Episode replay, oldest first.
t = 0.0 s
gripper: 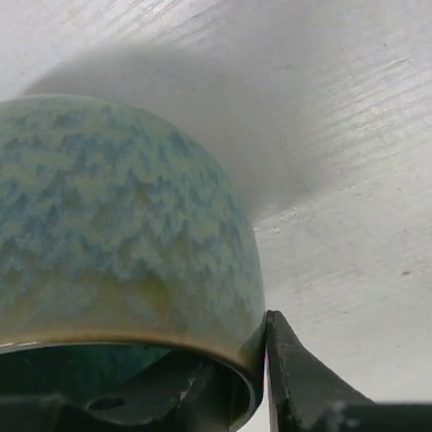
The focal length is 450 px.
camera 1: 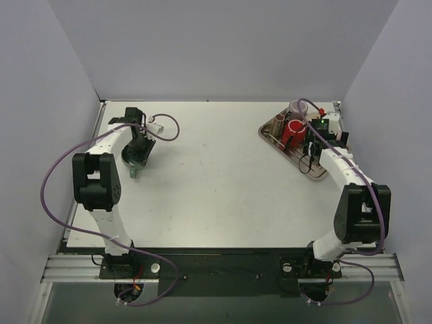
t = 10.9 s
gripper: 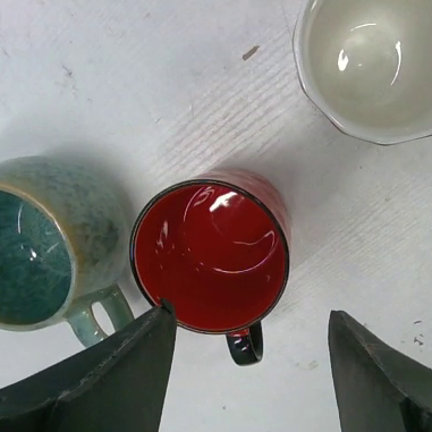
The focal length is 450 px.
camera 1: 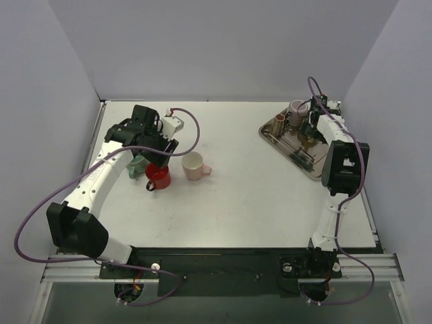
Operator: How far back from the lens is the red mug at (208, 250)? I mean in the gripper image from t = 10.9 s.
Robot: Approximately 31.8 centimeters
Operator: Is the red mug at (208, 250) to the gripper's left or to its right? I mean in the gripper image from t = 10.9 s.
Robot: Left
